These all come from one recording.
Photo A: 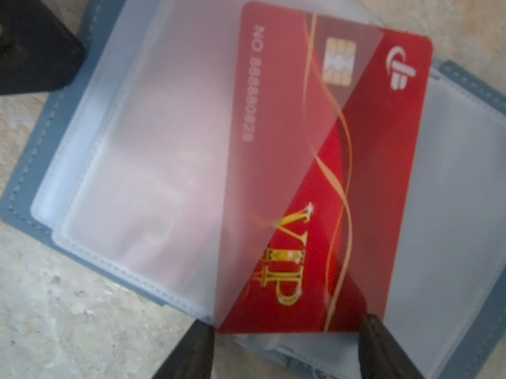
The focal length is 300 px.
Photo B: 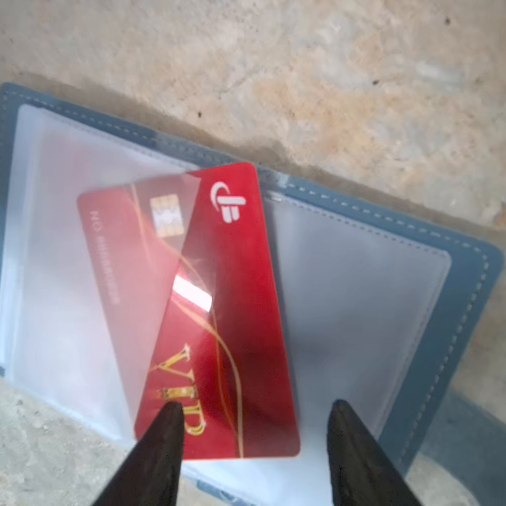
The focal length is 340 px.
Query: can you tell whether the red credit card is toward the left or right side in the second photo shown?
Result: left
